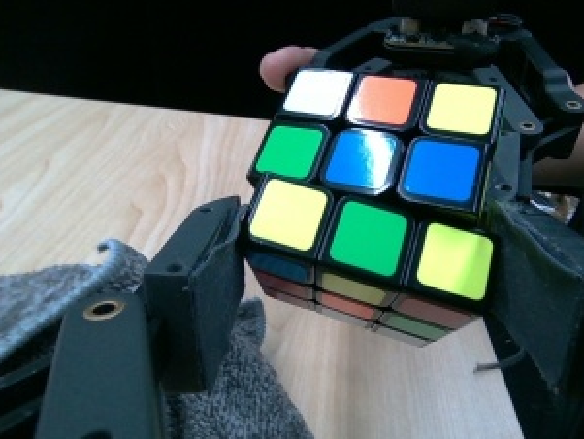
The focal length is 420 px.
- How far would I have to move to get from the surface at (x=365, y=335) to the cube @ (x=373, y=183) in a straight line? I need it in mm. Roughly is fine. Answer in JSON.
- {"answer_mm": 159}
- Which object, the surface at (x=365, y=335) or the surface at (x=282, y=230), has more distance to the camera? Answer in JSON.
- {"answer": "surface at (x=365, y=335)"}
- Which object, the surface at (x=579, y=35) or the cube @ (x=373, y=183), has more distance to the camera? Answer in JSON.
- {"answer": "surface at (x=579, y=35)"}
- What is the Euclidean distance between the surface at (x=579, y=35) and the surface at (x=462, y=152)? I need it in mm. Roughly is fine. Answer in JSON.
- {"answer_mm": 1159}
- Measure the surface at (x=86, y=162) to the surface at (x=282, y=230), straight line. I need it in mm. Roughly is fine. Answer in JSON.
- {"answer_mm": 336}
